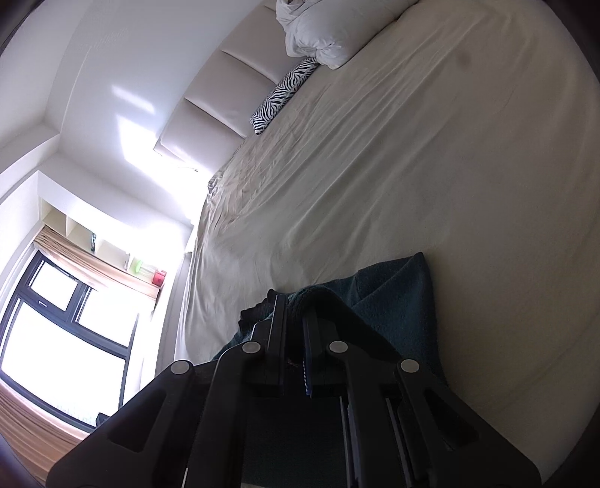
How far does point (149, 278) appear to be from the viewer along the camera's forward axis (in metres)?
2.366

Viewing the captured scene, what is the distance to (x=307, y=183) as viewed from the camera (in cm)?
54.1

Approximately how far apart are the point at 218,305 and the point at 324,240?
1.363ft

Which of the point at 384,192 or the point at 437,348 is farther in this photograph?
the point at 384,192

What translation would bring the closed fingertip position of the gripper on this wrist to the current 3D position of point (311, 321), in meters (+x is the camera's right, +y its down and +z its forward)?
(0.006, 0.000, -0.030)

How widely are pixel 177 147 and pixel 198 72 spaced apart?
0.730 metres

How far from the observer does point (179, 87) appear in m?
1.550

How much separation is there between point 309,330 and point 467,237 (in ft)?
0.662

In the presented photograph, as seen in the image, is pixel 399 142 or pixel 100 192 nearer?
pixel 399 142

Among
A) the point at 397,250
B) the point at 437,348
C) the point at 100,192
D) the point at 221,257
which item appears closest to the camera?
the point at 437,348

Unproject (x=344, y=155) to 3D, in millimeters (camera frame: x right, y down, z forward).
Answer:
(105, -179, 463)

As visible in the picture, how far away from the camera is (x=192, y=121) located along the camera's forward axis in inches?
66.74

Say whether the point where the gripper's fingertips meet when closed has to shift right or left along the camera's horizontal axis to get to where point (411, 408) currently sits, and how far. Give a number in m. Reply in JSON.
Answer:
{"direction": "right", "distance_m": 0.032}

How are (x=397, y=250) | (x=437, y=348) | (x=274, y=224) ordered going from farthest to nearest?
(x=274, y=224) > (x=397, y=250) > (x=437, y=348)

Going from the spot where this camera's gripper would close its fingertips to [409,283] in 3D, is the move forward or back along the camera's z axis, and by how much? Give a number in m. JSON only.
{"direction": "forward", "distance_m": 0.094}

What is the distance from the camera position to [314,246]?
408mm

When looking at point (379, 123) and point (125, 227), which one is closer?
point (379, 123)

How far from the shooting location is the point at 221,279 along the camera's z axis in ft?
2.334

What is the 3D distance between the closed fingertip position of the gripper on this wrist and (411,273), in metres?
0.160

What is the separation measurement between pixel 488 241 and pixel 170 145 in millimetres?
2290

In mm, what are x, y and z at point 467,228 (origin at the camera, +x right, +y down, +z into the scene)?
(182, -12, 194)

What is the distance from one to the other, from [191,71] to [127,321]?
2747 mm

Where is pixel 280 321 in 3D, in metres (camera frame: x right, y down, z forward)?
(-0.006, 0.037, 0.101)

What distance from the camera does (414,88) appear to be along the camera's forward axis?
1.155 feet

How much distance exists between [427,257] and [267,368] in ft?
0.714

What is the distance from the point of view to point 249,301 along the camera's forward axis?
0.506m

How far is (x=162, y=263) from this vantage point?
7.678ft
